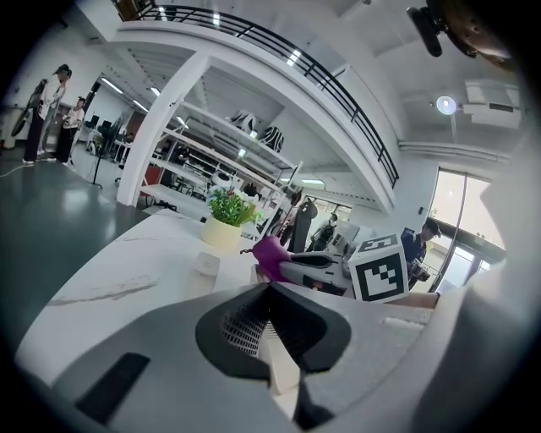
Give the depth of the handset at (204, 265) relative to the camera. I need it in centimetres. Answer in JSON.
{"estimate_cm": 20.8}
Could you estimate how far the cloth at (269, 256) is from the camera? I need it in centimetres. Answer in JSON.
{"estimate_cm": 23.8}
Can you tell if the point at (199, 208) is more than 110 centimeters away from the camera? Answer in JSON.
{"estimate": true}
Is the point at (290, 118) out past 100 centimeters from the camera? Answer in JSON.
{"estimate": true}
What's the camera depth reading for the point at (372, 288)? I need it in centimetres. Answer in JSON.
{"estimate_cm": 11.5}
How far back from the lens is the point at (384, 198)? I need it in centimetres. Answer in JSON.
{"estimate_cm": 259.1}
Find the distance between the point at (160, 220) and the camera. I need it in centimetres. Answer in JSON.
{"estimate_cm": 32.0}
